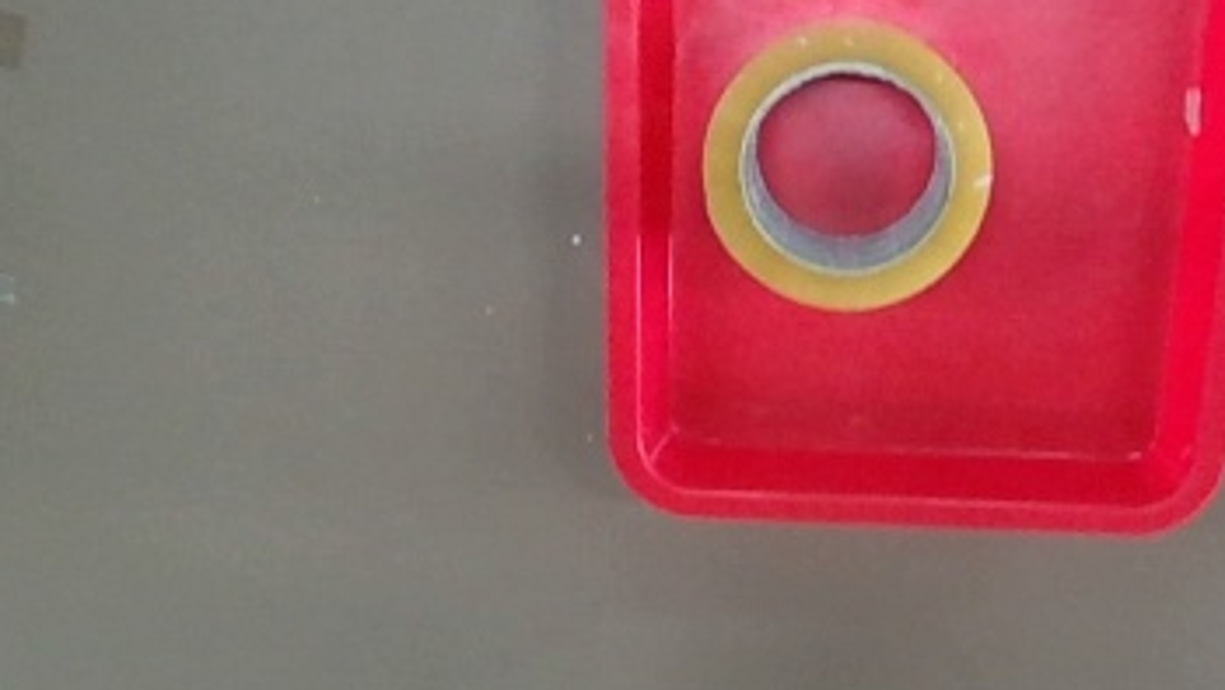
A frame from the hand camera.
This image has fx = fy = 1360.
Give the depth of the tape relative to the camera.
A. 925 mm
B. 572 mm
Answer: B
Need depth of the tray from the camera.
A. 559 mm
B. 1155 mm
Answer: A
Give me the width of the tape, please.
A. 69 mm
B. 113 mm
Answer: B
